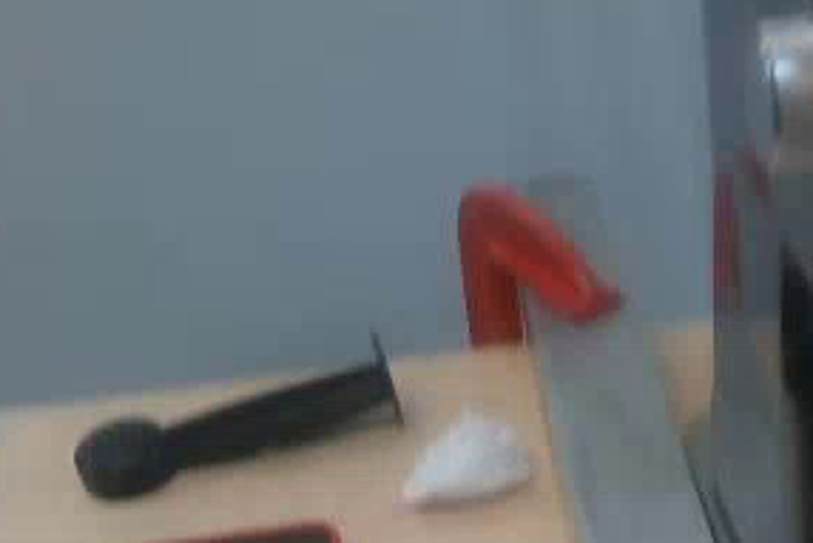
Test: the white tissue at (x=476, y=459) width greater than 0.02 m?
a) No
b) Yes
b

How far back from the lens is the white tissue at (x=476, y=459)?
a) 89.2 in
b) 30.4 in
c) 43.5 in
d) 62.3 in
b

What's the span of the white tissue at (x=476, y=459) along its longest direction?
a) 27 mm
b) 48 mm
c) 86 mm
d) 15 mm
b

